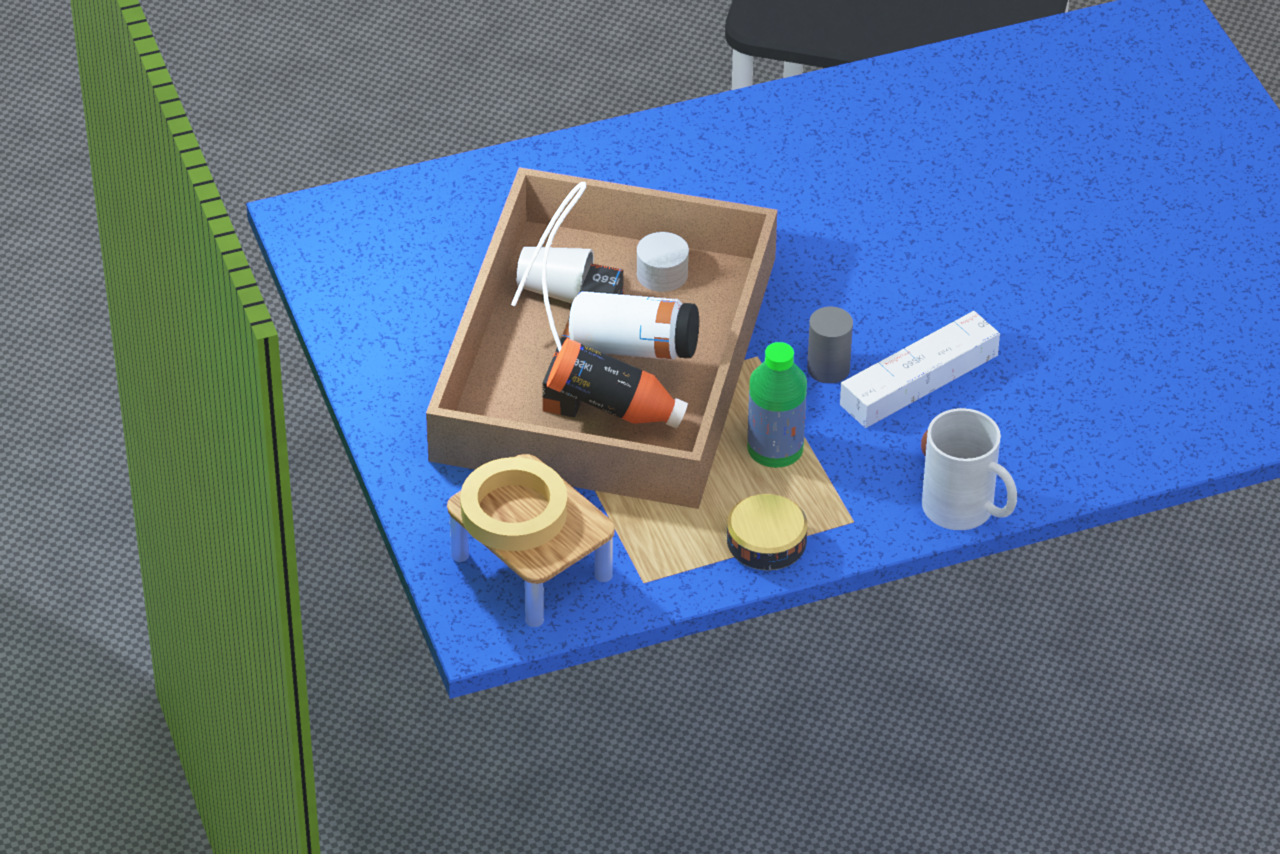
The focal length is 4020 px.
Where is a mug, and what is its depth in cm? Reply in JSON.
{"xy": [964, 470], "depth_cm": 422.3}
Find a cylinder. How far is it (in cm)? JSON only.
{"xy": [662, 261], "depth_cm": 451.5}
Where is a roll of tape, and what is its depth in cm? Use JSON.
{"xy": [520, 531], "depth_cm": 414.7}
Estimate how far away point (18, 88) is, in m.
6.01
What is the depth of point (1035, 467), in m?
4.36
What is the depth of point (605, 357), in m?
4.33
